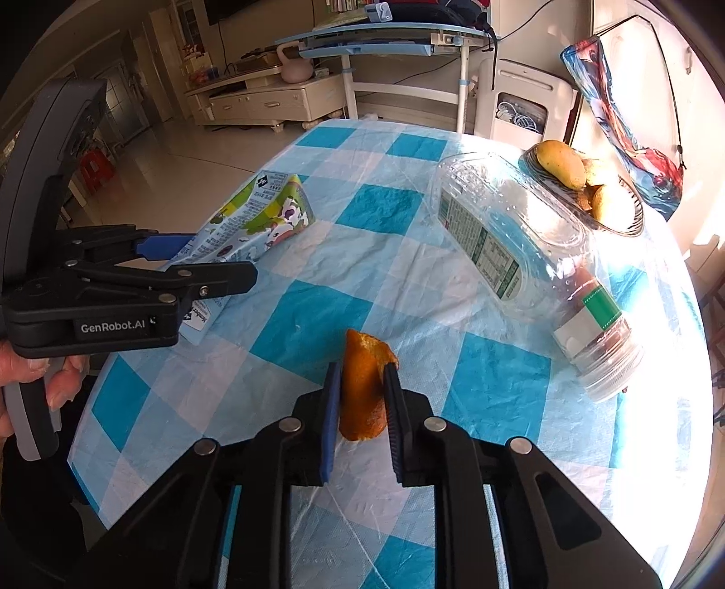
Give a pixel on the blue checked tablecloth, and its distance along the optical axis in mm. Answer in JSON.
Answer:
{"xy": [385, 210], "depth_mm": 206}

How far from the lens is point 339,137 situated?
0.286 m

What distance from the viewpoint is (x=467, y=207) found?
14.1cm

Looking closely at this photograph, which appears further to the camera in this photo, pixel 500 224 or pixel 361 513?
pixel 500 224

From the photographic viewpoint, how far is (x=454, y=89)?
3.104 ft

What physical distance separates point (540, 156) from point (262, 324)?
0.302 metres

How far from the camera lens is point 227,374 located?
0.144 meters

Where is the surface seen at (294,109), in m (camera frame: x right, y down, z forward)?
(-0.354, -1.009, 1.158)

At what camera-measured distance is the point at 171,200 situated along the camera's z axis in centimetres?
114.6

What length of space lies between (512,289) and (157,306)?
15.7cm

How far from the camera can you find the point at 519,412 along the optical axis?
0.118m

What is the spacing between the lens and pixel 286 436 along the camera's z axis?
7.1 cm

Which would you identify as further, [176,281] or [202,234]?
[202,234]

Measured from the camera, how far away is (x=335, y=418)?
9.5 centimetres

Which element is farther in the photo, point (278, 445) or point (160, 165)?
point (160, 165)

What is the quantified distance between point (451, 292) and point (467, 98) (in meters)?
1.138

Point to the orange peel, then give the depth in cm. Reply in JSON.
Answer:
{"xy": [362, 385], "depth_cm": 11.5}

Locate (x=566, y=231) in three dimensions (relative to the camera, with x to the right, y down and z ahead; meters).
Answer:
(0.103, -0.036, 0.110)

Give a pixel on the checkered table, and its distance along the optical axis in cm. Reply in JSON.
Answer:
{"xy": [498, 389], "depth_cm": 12.7}

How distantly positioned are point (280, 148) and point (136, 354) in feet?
4.578

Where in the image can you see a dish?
[633,229]

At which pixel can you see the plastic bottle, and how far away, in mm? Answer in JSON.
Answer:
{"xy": [520, 253], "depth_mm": 114}
